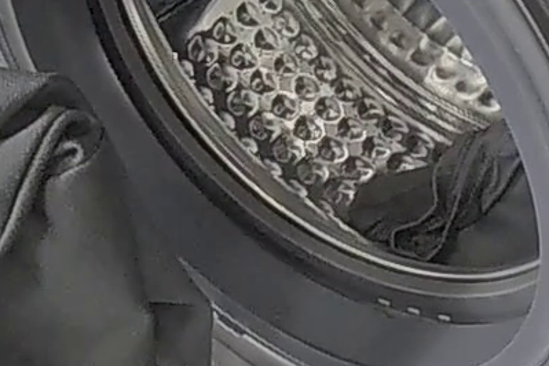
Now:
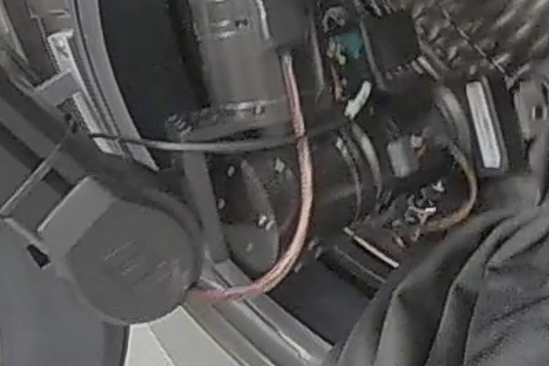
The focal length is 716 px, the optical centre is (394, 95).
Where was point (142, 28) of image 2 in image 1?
[60, 7]
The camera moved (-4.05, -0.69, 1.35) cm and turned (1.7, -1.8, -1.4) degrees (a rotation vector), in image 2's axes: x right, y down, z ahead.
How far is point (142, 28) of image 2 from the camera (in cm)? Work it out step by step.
In image 1: (60, 7)
Lens distortion: too large to triangulate
Depth ≈ 35.6 cm
